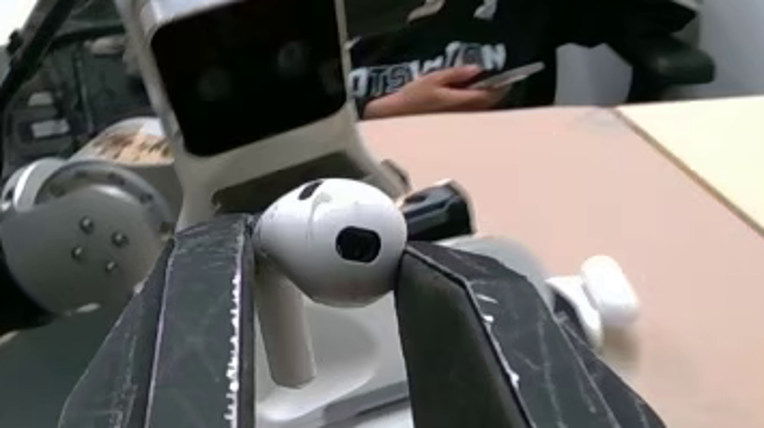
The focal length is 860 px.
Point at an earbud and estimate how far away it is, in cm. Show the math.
Pixel: (332, 235)
Edge pixels: (289, 194), (392, 286)
Size in pixels = √((392 - 289)² + (286 - 194)²) = 138 px
Physical size ≈ 1.7 cm
Distance from the camera = focal length · physical size / size in pixels = 860 · 1.7 / 138 = 10.6 cm
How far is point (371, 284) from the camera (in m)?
0.099
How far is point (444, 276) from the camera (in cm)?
8.3
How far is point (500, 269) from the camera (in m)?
0.081
